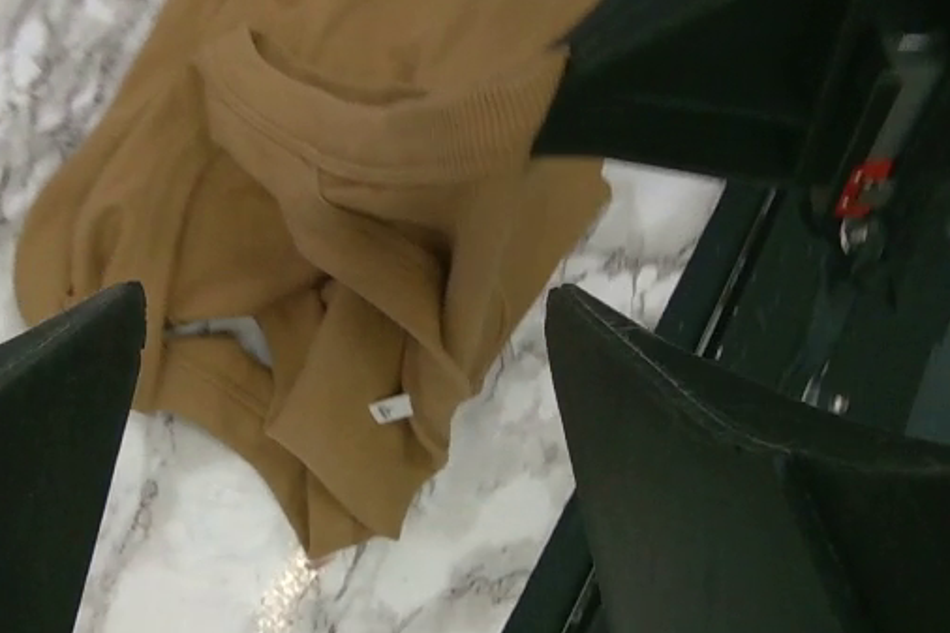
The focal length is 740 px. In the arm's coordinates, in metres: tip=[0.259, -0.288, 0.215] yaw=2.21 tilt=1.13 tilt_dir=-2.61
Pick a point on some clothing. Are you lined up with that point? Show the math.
Clothing: pixel (305, 162)
Where the gripper would land if lowered straight down: (261, 351)
Gap right in the image ≈ 0.004 m
Gap up in the image ≈ 0.058 m
Image right, in the arm's axes = (cos(yaw), sin(yaw)) = (cos(2.21), sin(2.21)) = (-0.597, 0.803)
Image up, in the arm's axes = (-sin(yaw), cos(yaw)) = (-0.803, -0.597)
Move = gap right × image right + gap up × image up = 0.004 × (-0.597, 0.803) + 0.058 × (-0.803, -0.597) = (-0.049, -0.031) m
Target = tip + move = (0.259, -0.288) + (-0.049, -0.031) = (0.210, -0.319) m
Length of the move = √((-0.049)² + (-0.031)²) = 0.058 m
Lined up (within 0.02 m)? 0.058 ≥ 0.02, so no
